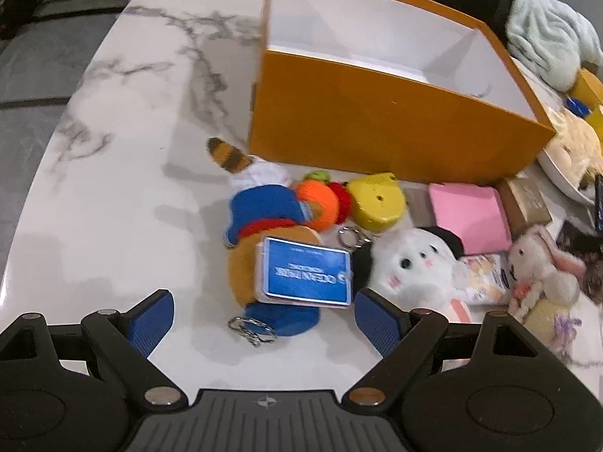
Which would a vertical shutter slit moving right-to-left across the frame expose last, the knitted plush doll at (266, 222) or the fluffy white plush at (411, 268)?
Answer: The knitted plush doll
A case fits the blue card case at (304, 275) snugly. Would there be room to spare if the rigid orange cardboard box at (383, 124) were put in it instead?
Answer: No
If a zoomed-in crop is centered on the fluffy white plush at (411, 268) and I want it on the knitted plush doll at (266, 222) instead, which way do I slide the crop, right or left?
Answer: Left
